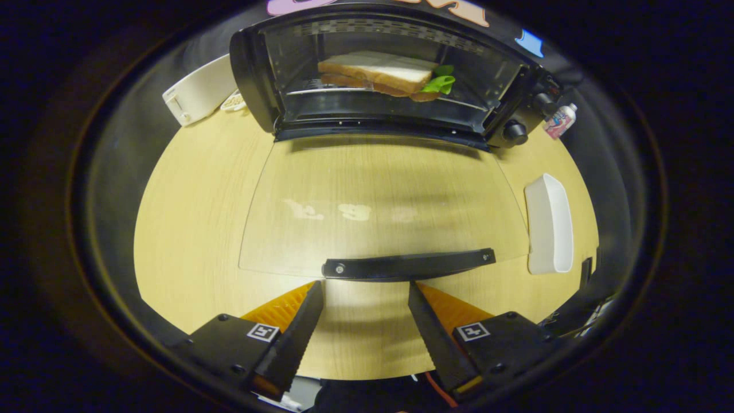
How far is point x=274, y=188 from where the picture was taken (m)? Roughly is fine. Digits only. 0.19
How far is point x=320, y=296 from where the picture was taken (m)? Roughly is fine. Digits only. 0.14
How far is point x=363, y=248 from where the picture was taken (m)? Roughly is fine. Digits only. 0.17
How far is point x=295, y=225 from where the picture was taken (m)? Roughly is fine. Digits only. 0.17
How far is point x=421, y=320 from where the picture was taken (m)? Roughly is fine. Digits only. 0.11
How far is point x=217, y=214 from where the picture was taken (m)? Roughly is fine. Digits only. 0.17
